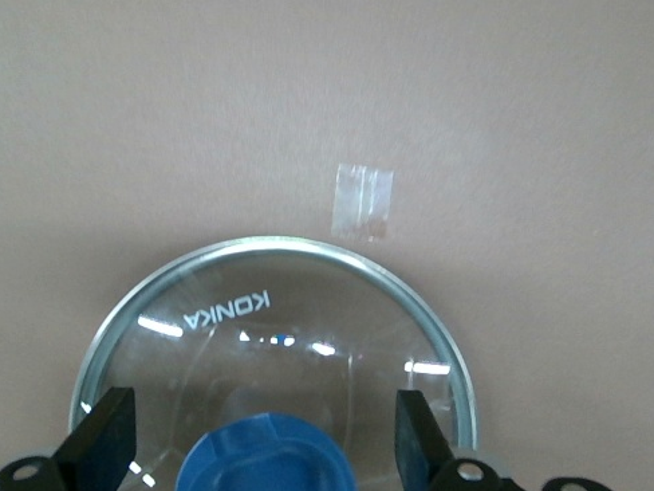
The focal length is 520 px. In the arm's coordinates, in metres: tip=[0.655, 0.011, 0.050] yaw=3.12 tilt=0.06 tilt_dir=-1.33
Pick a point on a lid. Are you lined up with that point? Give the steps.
Lid: at (267, 318)
Where the gripper would land: (277, 351)
Gap right in the picture ≈ -0.004 m
Gap up in the picture ≈ 0.014 m
Picture right, in the arm's axes = (cos(yaw), sin(yaw)) = (cos(3.12), sin(3.12)) = (-1.000, 0.022)
Picture up, in the arm's axes = (-sin(yaw), cos(yaw)) = (-0.022, -1.000)
Move = gap right * picture right + gap up * picture up = -0.004 * (-1.000, 0.022) + 0.014 * (-0.022, -1.000) = (0.004, -0.014) m
Goal = tip + move = (0.655, 0.011) + (0.004, -0.014) = (0.659, -0.003) m
Distance to move = sqrt(0.004^2 + (-0.014)^2) = 0.015 m
Lined up (within 0.02 m)? 0.015 < 0.02, so yes
